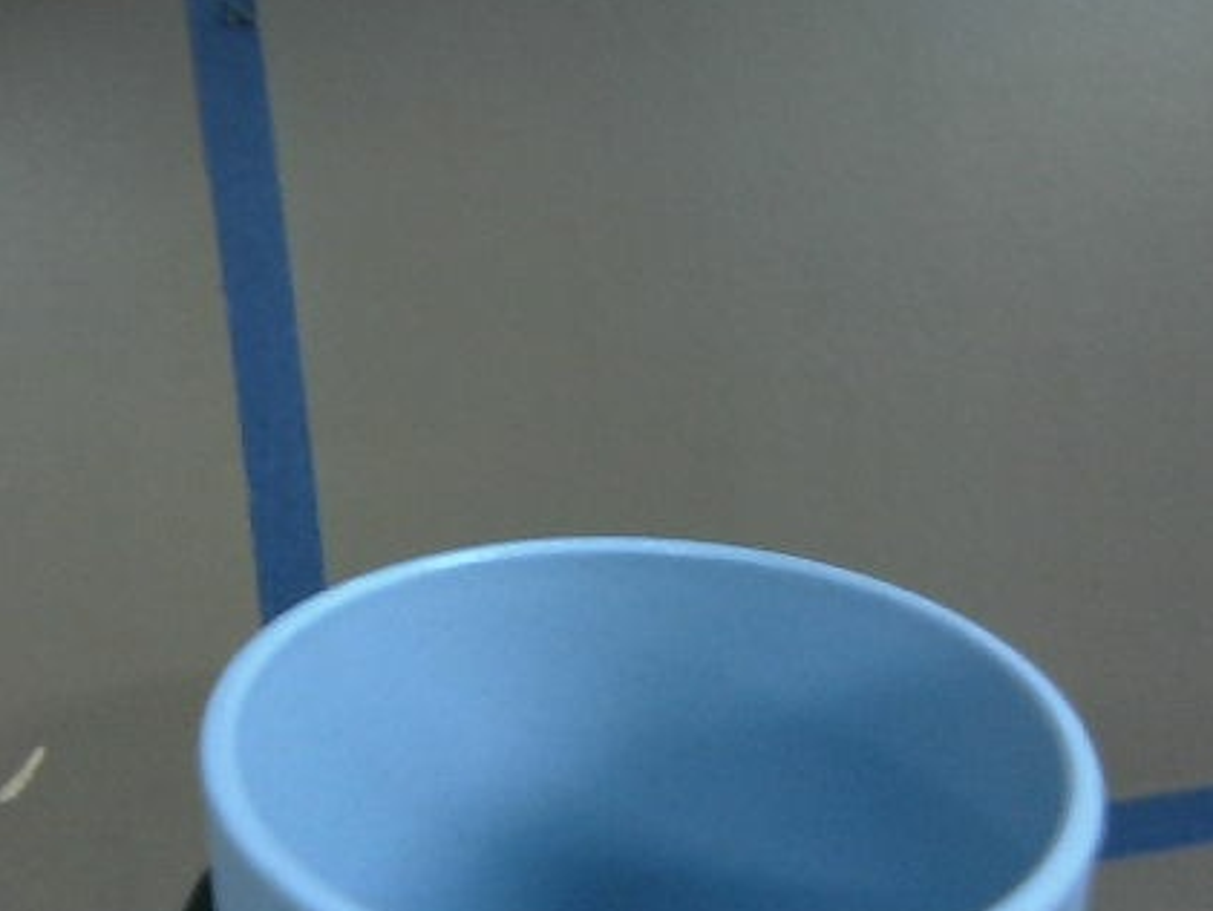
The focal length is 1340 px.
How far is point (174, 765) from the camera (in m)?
0.199
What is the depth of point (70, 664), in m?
0.196
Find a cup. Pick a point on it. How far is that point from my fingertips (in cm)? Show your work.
Where the fingertips would meet: at (609, 910), depth ≈ 16.0 cm
Cup: at (597, 825), depth ≈ 15.1 cm
Forward = object depth - fingertip depth = 15.1 - 16.0 = -0.9 cm
Right of the fingertips ≈ -0.2 cm
Down from the fingertips ≈ -1.3 cm
Straight-line distance = √(forward² + right² + down²) = √((-0.9)² + (-0.2)² + (-1.3)²) = 1.6 cm
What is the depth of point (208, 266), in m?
0.198
